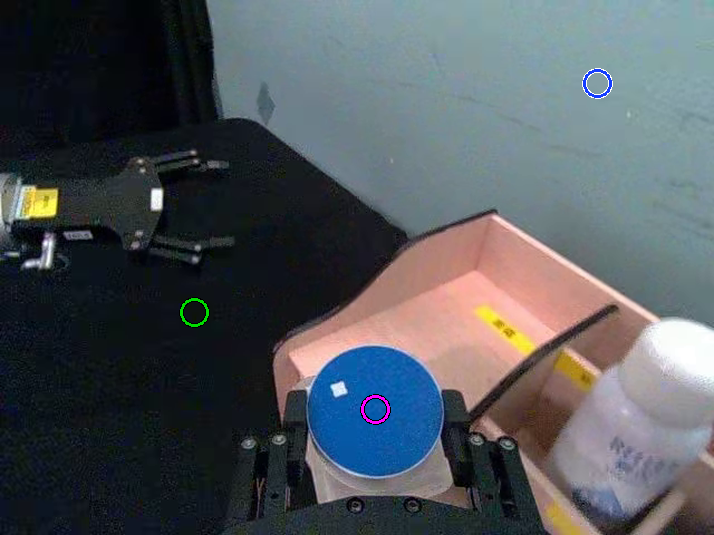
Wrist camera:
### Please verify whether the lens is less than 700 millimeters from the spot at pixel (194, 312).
yes

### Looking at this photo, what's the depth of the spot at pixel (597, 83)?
roughly 309 millimeters

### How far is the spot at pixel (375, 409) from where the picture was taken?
roughly 150 millimeters

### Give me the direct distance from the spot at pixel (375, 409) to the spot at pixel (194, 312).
roughly 324 millimeters

